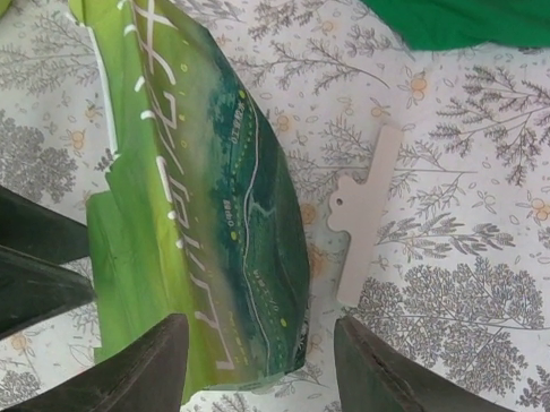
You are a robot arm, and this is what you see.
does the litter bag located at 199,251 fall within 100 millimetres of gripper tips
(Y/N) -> Y
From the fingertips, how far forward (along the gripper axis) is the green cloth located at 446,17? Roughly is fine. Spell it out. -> Three hundred twenty-three millimetres
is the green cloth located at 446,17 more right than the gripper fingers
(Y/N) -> Y
